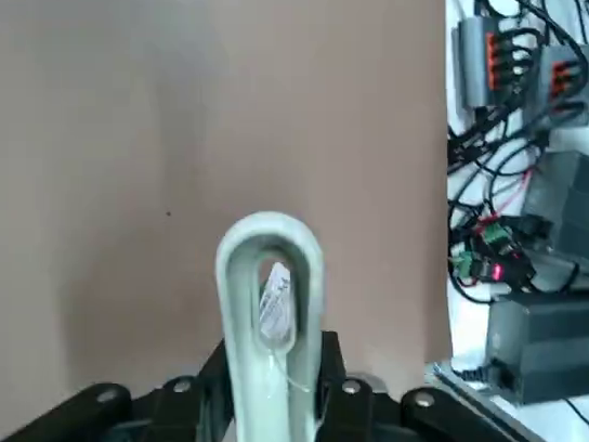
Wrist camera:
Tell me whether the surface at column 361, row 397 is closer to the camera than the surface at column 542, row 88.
yes
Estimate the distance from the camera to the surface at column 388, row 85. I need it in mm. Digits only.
429
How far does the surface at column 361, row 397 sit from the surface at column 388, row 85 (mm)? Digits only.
383
